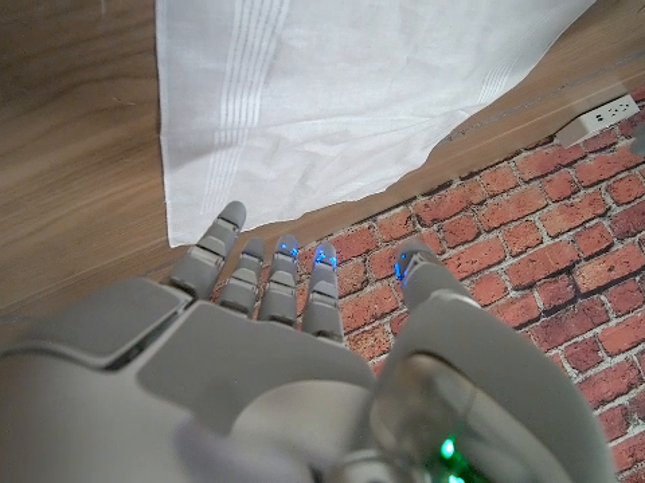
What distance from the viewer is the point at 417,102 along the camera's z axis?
0.33 meters

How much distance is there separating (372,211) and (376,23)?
0.49 m

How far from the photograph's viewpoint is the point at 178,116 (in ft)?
0.65

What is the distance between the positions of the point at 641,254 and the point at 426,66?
82.7 centimetres

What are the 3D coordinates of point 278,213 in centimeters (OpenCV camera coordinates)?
(-6.5, -3.6, 43.0)

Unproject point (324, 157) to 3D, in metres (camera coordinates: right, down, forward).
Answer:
(0.001, -0.086, 0.339)

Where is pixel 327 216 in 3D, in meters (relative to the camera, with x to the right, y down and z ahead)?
(0.007, -0.042, 0.563)

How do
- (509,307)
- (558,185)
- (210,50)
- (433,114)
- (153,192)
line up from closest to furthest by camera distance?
(210,50), (153,192), (433,114), (509,307), (558,185)

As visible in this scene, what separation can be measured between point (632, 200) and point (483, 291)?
44.9 centimetres

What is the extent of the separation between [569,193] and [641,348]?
35.3 centimetres

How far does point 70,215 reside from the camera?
23.6 centimetres

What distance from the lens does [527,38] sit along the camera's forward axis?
31.2 cm

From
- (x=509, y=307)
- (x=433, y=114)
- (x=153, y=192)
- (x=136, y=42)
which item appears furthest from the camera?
(x=509, y=307)

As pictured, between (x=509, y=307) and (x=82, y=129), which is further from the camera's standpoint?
(x=509, y=307)

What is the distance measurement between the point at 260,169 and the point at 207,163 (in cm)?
6.0

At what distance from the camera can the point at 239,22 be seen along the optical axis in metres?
0.16

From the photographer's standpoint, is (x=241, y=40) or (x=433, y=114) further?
(x=433, y=114)

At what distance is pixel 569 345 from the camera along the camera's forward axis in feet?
2.25

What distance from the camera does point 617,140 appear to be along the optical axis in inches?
32.21

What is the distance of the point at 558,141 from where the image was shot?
0.80m

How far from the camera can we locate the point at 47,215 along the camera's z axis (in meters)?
0.22

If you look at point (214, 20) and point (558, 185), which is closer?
point (214, 20)

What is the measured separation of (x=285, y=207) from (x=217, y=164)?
0.529ft
